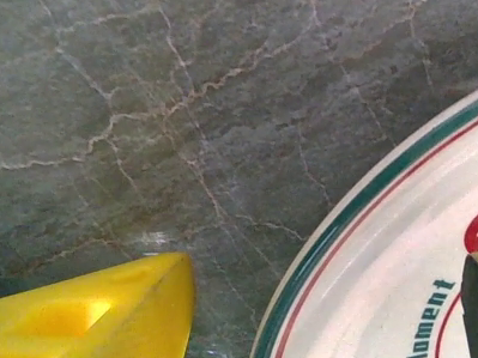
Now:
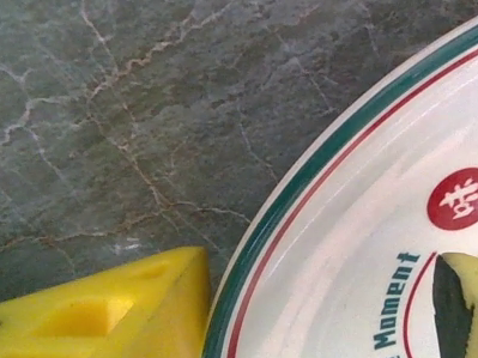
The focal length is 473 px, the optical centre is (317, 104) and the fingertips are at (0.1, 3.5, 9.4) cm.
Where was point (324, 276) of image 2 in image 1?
[365, 300]
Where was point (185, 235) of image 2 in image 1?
[239, 247]
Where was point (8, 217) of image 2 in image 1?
[83, 220]
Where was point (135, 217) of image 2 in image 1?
[196, 227]
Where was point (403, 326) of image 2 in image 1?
[435, 350]
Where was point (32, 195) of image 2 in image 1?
[106, 202]
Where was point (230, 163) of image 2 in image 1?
[287, 182]
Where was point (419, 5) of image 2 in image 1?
[474, 44]
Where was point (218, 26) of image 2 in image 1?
[288, 56]
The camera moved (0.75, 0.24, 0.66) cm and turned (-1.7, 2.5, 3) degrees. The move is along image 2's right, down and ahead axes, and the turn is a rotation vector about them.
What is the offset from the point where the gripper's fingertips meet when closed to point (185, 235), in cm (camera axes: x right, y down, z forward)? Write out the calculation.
In image 1: (239, 247)
Lens distortion: small
With the camera's turn undone = (239, 247) rotated by (1.7, -2.5, -3) degrees = (226, 237)
Shift in x = 226 − 185 = 41 px
Pixels from centre = 226 − 317 = -91 px
Depth = (focal length × move right − pixels from centre × move ahead) ÷ shift = (473 × 0.75 − (-91) × 0.66) ÷ 41 = (354.75 − (-60.06)) ÷ 41 = 414.81 ÷ 41 = 10.1 cm
Right of the camera = (x − centre x) × depth ÷ focal length = (185 − 317) × 10.1 ÷ 473 = -2.8 cm
Down from the camera = (y − centre y) × depth ÷ focal length = (235 − 104) × 10.1 ÷ 473 = 2.8 cm
Offset = (right, down, depth) − fingertips = (-2.8, 2.8, 10.1) − (0.1, 3.5, 9.4) = (-2.9, -0.7, 0.7) cm
Between the fingers? maybe
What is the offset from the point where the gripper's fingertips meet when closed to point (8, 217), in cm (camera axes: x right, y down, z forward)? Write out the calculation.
In image 1: (83, 220)
Lens distortion: small
With the camera's turn undone = (83, 220) rotated by (1.7, -2.5, -3) degrees = (65, 220)
Shift in x = 65 − 8 = 57 px
Pixels from centre = 65 − 317 = -252 px
Depth = (focal length × move right − pixels from centre × move ahead) ÷ shift = (473 × 0.75 − (-252) × 0.66) ÷ 57 = (354.75 − (-166.32)) ÷ 57 = 521.07 ÷ 57 = 9.1 cm
Right of the camera = (x − centre x) × depth ÷ focal length = (8 − 317) × 9.1 ÷ 473 = -5.9 cm
Down from the camera = (y − centre y) × depth ÷ focal length = (217 − 104) × 9.1 ÷ 473 = 2.2 cm
Offset = (right, down, depth) − fingertips = (-5.9, 2.2, 9.1) − (0.1, 3.5, 9.4) = (-6.0, -1.3, -0.3) cm
Between the fingers? no
